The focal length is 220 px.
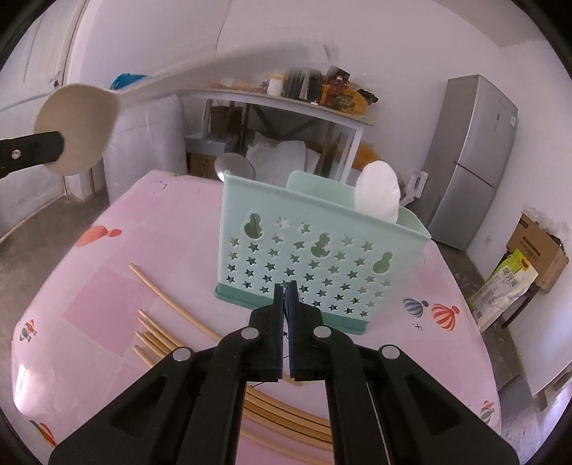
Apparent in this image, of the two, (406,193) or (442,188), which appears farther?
(406,193)

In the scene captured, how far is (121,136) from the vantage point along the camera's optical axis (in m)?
0.673

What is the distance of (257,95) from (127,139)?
60.2cm

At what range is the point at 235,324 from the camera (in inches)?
8.05

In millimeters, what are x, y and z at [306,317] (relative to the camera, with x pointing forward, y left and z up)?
(88, -10, -34)

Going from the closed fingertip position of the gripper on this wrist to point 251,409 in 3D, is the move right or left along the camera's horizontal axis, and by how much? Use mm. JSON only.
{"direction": "left", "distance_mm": 26}

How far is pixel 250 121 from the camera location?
188.9cm

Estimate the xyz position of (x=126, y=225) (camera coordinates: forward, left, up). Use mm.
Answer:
(277, 243, 17)

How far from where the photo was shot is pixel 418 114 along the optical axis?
1.593 m

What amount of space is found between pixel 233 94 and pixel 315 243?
988 mm

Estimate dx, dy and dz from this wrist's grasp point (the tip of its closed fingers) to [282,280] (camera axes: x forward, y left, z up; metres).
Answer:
(0.072, 0.002, -0.004)

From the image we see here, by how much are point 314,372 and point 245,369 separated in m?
0.024

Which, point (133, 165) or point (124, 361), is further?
point (133, 165)

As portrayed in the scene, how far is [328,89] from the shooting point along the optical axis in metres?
1.132

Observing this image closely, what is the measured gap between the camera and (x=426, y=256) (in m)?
0.424

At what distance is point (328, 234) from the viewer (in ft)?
0.551

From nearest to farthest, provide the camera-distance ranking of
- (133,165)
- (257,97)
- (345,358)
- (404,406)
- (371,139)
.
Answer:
1. (404,406)
2. (345,358)
3. (133,165)
4. (257,97)
5. (371,139)

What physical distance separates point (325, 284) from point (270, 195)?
96 mm

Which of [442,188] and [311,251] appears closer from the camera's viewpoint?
[311,251]

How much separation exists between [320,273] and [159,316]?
0.163 meters

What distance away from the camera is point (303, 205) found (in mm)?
159

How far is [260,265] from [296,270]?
33mm

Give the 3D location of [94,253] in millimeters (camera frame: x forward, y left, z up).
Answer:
(214, 254, -23)

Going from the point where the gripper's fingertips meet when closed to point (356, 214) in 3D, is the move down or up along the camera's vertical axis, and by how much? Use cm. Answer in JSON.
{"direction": "up", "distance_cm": 5.3}

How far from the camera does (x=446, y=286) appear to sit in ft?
1.126

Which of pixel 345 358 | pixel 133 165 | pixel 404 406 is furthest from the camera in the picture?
pixel 133 165

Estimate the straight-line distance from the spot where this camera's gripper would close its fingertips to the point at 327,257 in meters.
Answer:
0.064
